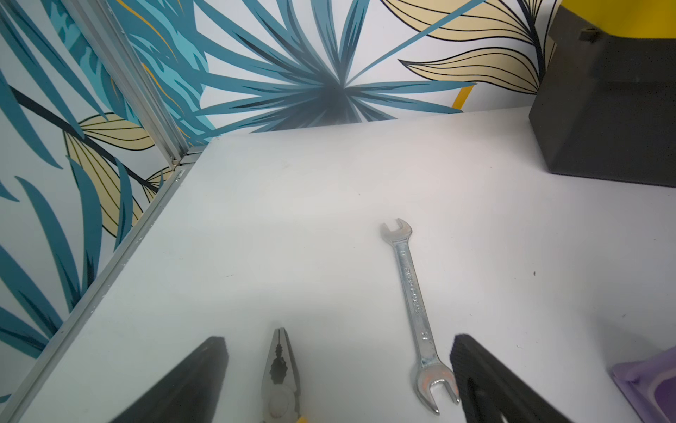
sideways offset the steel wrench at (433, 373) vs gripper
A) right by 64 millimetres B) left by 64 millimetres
A
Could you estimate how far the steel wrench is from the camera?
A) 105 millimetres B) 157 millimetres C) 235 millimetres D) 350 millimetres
B
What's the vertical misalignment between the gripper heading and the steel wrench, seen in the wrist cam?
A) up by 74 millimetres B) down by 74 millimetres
B
